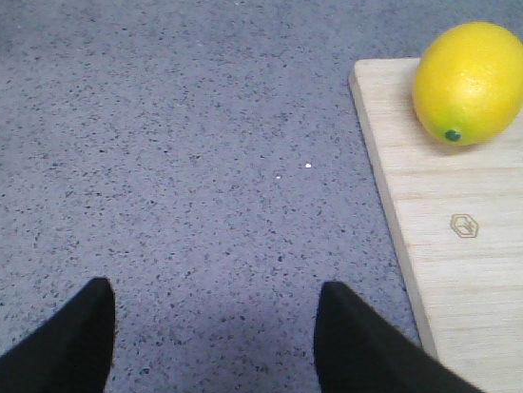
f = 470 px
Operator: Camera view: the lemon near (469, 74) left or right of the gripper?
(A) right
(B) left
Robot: A
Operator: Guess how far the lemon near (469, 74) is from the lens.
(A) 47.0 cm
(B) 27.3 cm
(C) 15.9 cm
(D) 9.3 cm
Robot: B
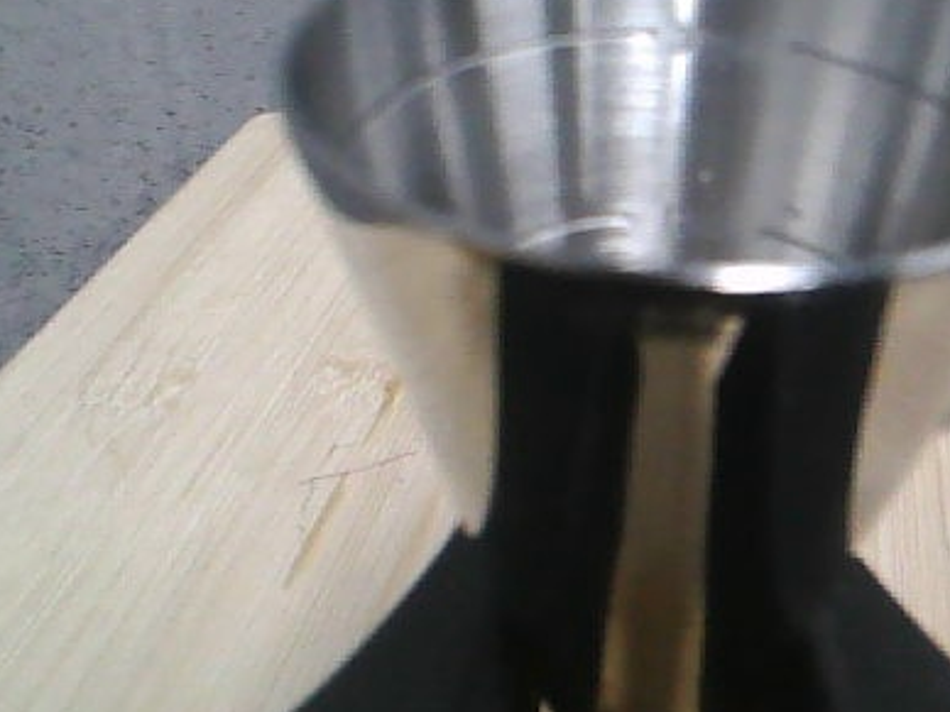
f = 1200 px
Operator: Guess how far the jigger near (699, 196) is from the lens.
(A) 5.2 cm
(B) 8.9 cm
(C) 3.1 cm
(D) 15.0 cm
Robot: B
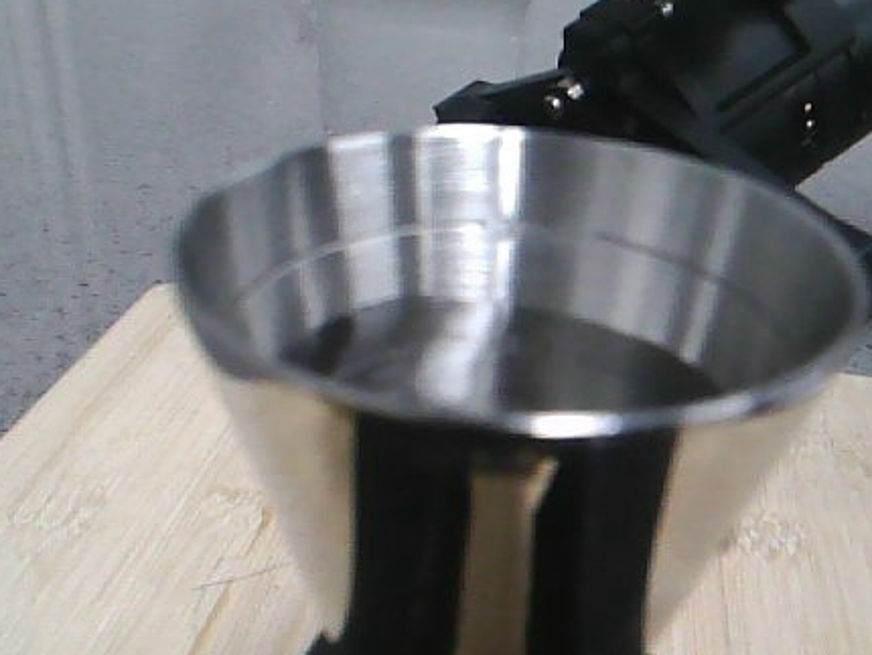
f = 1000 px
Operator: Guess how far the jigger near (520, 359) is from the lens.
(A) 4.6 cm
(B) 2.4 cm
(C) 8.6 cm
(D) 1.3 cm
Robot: C
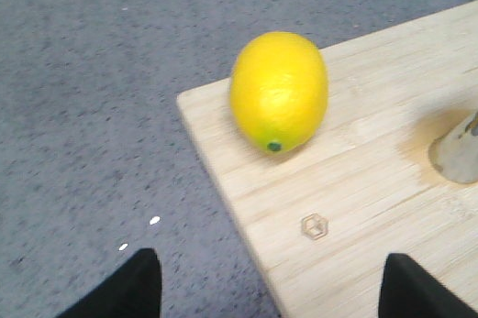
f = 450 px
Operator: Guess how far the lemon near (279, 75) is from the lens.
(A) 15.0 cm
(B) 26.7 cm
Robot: B
